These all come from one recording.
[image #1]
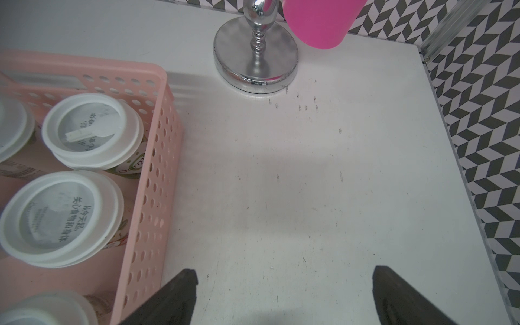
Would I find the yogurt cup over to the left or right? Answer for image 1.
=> left
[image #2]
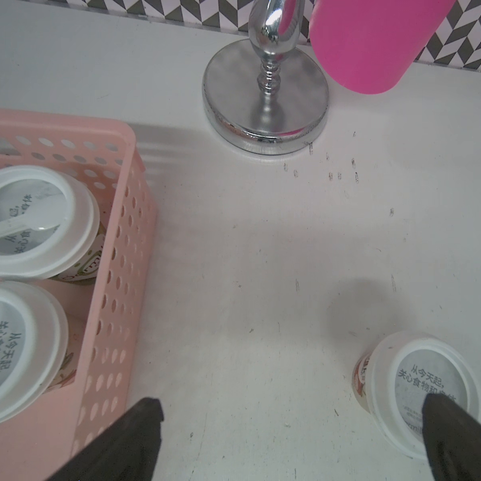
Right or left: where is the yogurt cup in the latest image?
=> left
